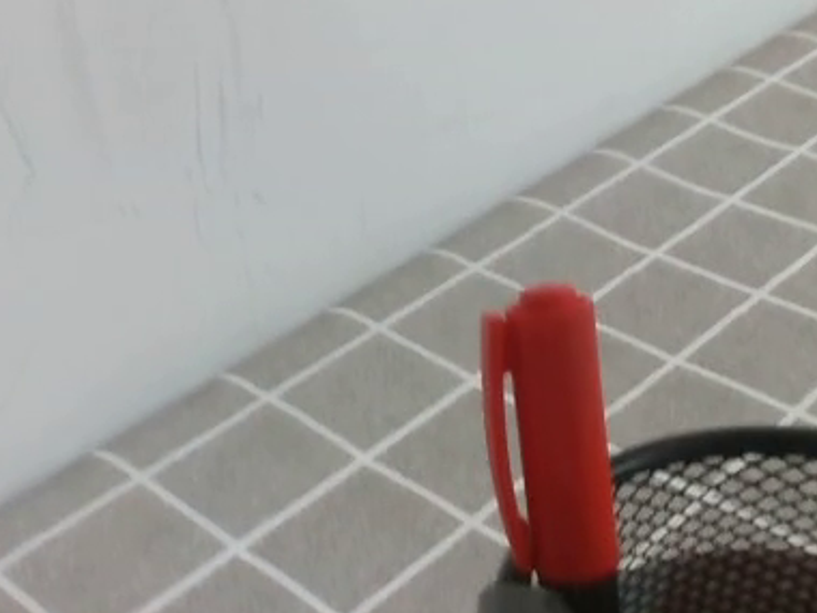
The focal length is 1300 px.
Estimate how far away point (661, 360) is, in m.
0.395
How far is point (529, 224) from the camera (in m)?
0.462
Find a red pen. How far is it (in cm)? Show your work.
Pixel: (551, 433)
Edge pixels: (503, 517), (612, 505)
Size in the image = sqrt((612 - 503)^2 + (517 - 505)^2) = 110 px
Actual size: about 1.5 cm
Distance from the camera = focal length * actual size / size in the image = 1300 * 1.5 / 110 = 17.7 cm
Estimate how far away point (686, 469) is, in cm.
21.1
